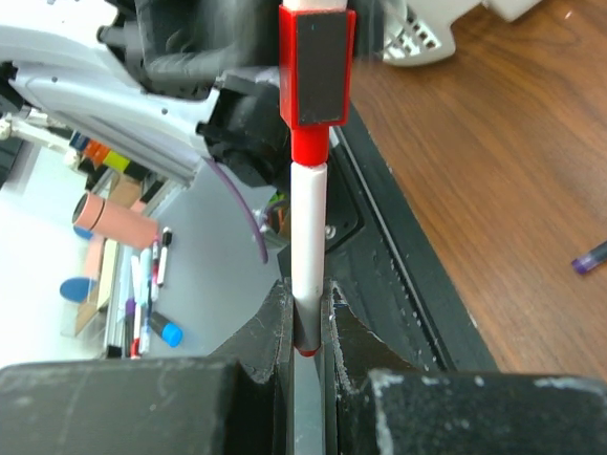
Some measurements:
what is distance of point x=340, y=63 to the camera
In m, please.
0.084 m.
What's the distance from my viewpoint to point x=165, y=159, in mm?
726 mm.
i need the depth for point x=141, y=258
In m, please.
0.759 m.
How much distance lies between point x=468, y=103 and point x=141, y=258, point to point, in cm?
61.4 cm.
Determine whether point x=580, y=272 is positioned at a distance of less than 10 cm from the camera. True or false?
False.
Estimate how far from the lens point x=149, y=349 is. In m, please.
0.615 m.
